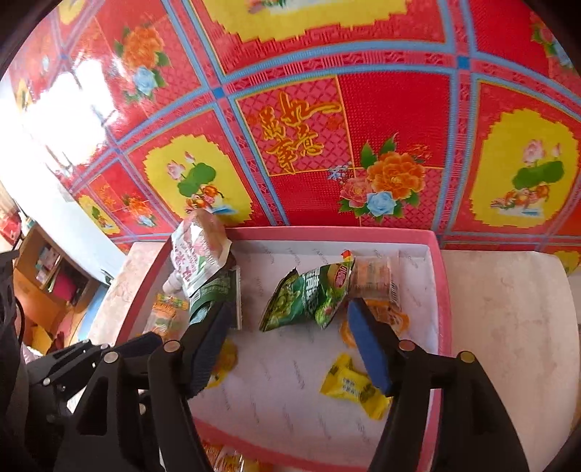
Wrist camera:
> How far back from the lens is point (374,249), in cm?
Roughly 17.3cm.
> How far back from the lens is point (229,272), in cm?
Roughly 18.2cm.
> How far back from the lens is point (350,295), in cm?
Roughly 15.5cm.
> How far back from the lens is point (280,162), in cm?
Roughly 15.3cm.
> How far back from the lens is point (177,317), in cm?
Roughly 18.3cm.
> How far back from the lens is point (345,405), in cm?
Roughly 11.7cm.
